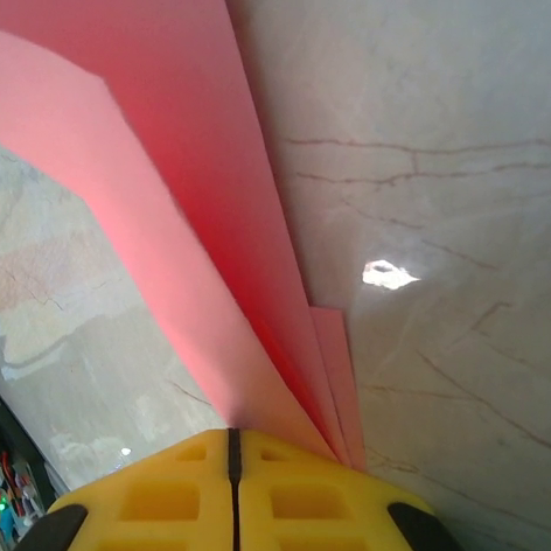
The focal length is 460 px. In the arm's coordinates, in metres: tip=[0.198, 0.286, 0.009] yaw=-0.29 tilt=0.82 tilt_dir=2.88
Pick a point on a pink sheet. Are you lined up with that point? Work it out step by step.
Pink sheet: at (162, 157)
Spot straight below the gripper: (249, 445)
Gap right in the image ≈ -0.015 m
Gap up in the image ≈ 0.058 m
Image right, in the arm's axes = (cos(yaw), sin(yaw)) = (cos(-0.29), sin(-0.29)) = (0.958, -0.286)
Image up, in the arm's axes = (-sin(yaw), cos(yaw)) = (0.286, 0.958)
Move = gap right × image right + gap up × image up = -0.015 × (0.958, -0.286) + 0.058 × (0.286, 0.958) = (0.002, 0.060) m
Target = tip + move = (0.198, 0.286) + (0.002, 0.060) = (0.200, 0.346) m
Length of the move = √(0.002² + 0.060²) = 0.060 m
Lined up (within 0.02 m)? 0.060 ≥ 0.02, so no
